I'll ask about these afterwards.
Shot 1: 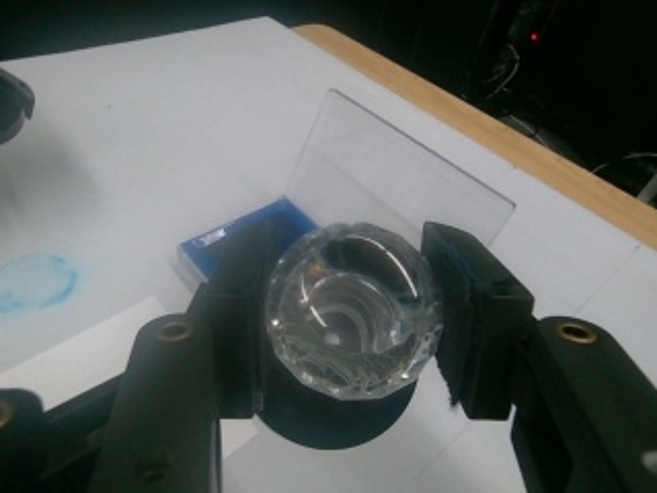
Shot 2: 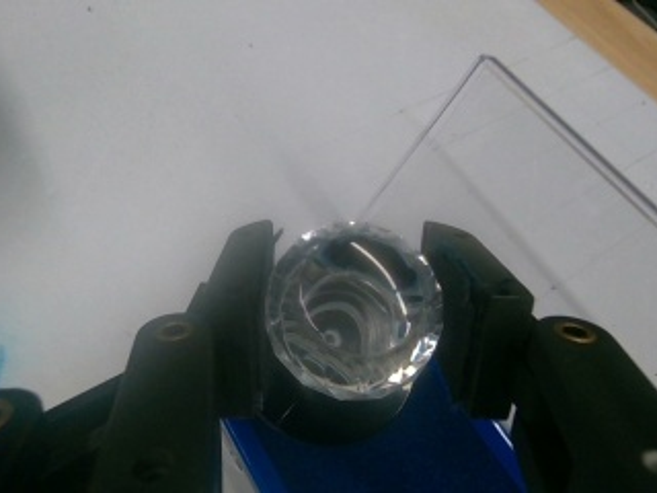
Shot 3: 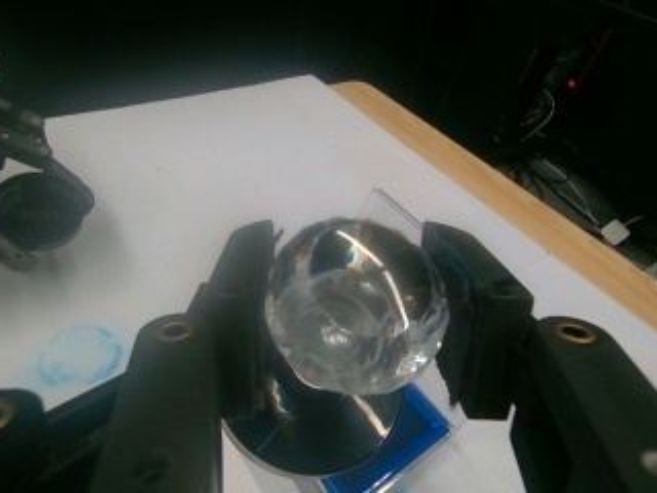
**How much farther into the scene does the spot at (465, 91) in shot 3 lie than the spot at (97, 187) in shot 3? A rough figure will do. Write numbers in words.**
one thousand eighty-seven millimetres

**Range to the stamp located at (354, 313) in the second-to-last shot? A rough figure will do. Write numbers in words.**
eighty-nine millimetres

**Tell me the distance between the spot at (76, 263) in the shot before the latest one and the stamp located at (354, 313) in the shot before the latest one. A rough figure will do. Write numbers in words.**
one hundred forty-four millimetres

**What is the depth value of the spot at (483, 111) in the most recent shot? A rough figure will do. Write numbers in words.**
one thousand five hundred fifty-two millimetres

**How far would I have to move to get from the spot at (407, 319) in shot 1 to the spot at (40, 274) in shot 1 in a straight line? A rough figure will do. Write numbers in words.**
two hundred sixty millimetres

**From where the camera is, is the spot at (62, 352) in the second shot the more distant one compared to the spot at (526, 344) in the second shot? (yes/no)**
yes

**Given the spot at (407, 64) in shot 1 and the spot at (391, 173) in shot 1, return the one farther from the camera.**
the spot at (407, 64) in shot 1

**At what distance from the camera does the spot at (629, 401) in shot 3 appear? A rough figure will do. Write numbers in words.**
fifty-seven millimetres

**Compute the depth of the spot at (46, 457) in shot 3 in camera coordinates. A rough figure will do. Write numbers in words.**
fifty-seven millimetres

